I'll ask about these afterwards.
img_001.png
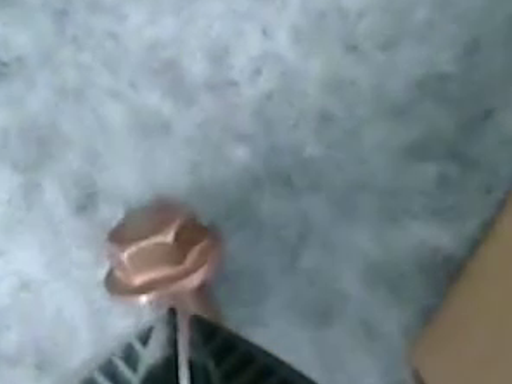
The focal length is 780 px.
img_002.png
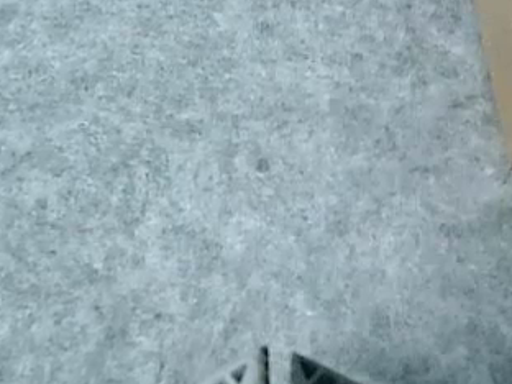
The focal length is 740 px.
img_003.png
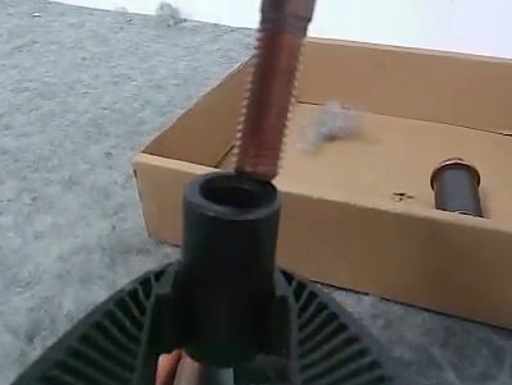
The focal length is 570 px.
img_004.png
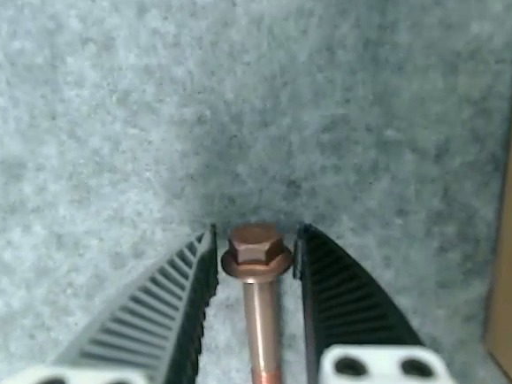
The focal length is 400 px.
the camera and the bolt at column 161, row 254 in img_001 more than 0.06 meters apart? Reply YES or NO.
YES.
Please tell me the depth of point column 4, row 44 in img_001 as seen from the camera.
Approximately 0.133 meters.
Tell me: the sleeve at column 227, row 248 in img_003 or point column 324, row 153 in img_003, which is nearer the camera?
The sleeve at column 227, row 248 in img_003.
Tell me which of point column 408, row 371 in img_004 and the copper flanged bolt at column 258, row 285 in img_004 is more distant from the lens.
The copper flanged bolt at column 258, row 285 in img_004.
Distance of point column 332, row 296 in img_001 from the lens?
Approximately 0.149 meters.
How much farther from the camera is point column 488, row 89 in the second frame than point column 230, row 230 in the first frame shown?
0.059 meters.
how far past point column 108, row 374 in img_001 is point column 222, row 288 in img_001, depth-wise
Approximately 0.038 meters.
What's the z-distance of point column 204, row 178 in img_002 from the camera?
Approximately 0.199 meters.
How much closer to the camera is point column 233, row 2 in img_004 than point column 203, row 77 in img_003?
0.288 meters.
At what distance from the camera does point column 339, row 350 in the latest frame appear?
Approximately 0.075 meters.
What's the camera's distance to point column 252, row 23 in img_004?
Approximately 0.111 meters.
